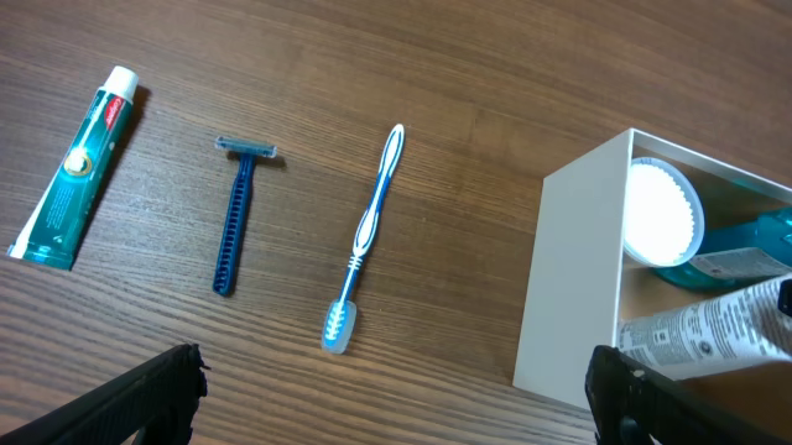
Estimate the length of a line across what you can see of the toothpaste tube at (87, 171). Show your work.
Actual span ~ 13.7 cm
Opposite edges: (38, 261), (137, 84)
Span in the image = sqrt((137 - 38)**2 + (261 - 84)**2) = 203 px
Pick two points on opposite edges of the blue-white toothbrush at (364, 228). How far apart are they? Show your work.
Actual span ~ 17.9 cm
Opposite edges: (331, 352), (391, 132)
Span in the image = sqrt((391 - 331)**2 + (352 - 132)**2) = 228 px
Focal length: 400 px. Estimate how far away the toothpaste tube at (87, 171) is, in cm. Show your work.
Distance = focal length * actual span / span in the image = 400 * 13.7 / 203 = 27.0 cm
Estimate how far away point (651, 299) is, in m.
0.358
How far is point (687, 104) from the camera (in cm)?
42.9
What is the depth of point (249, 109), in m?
0.317
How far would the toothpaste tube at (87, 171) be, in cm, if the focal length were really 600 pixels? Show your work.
Distance = focal length * actual span / span in the image = 600 * 13.7 / 203 = 40.5 cm
